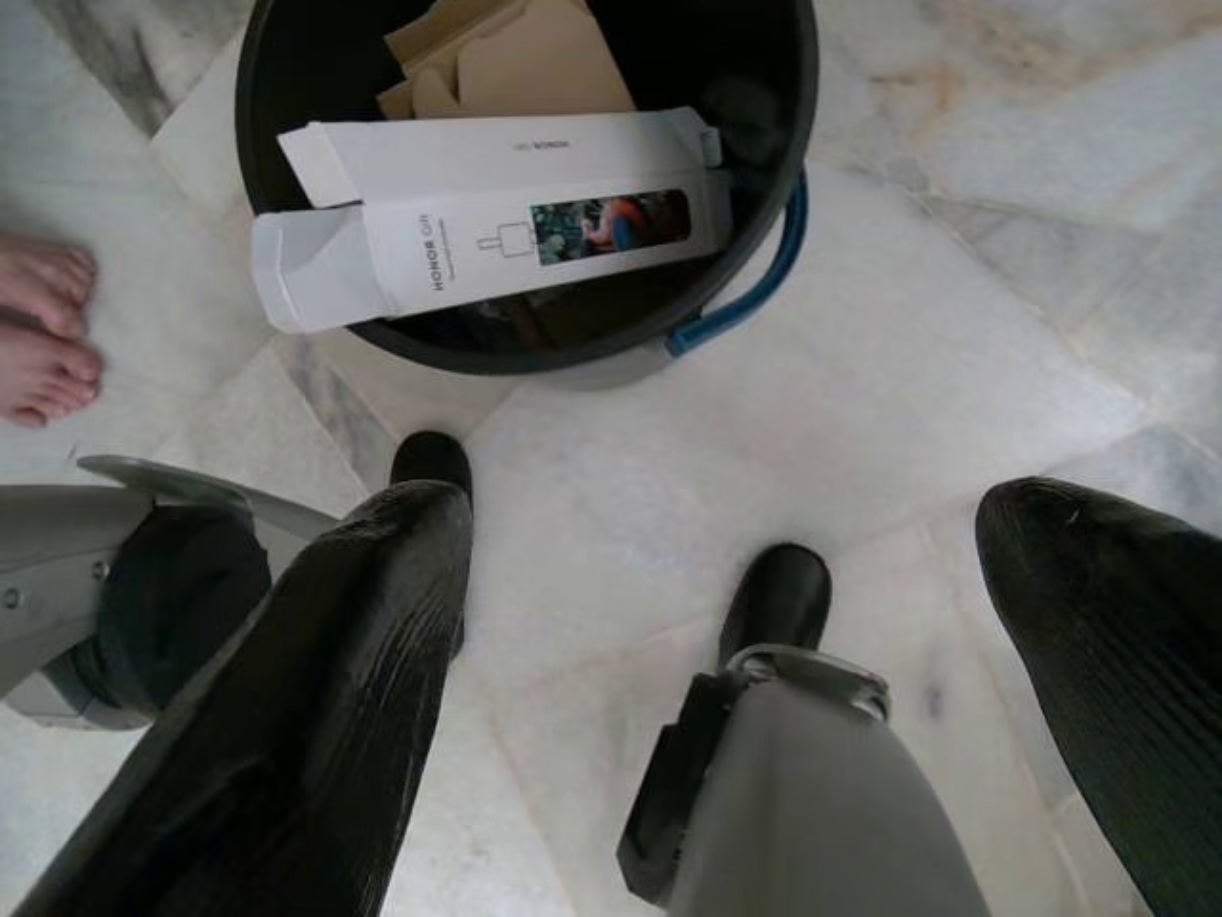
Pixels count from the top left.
- will need to grip the long white carton, how wide is it
(Unit: mm) Format: JSON
- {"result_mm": 102}
- Estimate depth: the long white carton. (Unit: mm) Format: JSON
- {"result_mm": 424}
